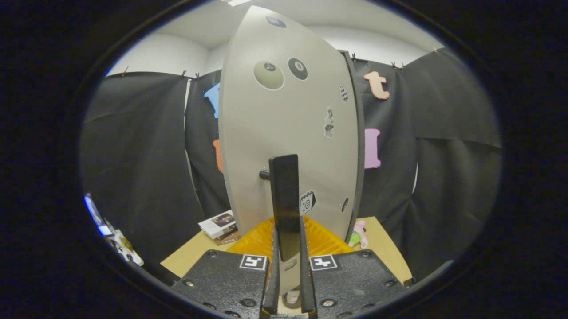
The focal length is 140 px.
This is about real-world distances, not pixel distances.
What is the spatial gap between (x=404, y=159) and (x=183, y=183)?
177.1 cm

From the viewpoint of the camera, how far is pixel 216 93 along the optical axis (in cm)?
94.3

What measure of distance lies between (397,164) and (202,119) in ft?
5.255

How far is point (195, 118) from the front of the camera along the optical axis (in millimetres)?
957

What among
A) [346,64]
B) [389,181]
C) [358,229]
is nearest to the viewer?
[346,64]

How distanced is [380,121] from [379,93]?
26.4 centimetres

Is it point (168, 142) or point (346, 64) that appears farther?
point (168, 142)

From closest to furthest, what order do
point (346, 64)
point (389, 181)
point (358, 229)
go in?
point (346, 64) → point (358, 229) → point (389, 181)

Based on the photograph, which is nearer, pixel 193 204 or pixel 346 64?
pixel 346 64

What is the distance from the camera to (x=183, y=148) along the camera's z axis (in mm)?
926

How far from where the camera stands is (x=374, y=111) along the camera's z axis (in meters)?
0.818

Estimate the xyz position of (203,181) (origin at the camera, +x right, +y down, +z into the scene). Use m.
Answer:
(-0.679, 0.189, 0.990)

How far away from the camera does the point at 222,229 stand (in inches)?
24.88

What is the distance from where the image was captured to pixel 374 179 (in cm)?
90.8

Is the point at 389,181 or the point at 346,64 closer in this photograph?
the point at 346,64

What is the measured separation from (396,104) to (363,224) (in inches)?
40.73

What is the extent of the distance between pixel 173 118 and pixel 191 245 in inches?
42.08

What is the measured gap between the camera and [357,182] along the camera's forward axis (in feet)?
1.295

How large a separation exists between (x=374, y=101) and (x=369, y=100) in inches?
1.63

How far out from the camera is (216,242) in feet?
2.000

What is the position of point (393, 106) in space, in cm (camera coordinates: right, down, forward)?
(79.7, -48.1, 77.6)

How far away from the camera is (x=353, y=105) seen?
337 mm

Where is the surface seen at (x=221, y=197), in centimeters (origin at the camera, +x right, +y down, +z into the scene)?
(-50.9, 31.8, 96.8)
